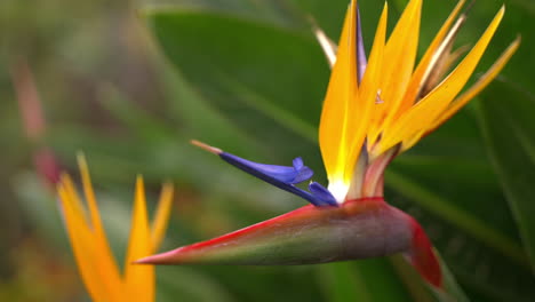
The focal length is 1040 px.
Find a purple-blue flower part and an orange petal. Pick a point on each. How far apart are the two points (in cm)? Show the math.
Purple-blue flower part: pixel (285, 177), depth ≈ 61.3 cm
Orange petal: pixel (439, 94), depth ≈ 59.7 cm
Offset across the image ≈ 10.1 cm
Depth offset = 61.3 - 59.7 = 1.6 cm
Distance = √(offset across the image² + depth offset²) = √(10.1² + 1.6²) = 10.2 cm
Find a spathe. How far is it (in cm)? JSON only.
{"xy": [317, 239], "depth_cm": 59.5}
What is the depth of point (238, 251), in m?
0.584
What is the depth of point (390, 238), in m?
0.618
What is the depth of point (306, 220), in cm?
60.1
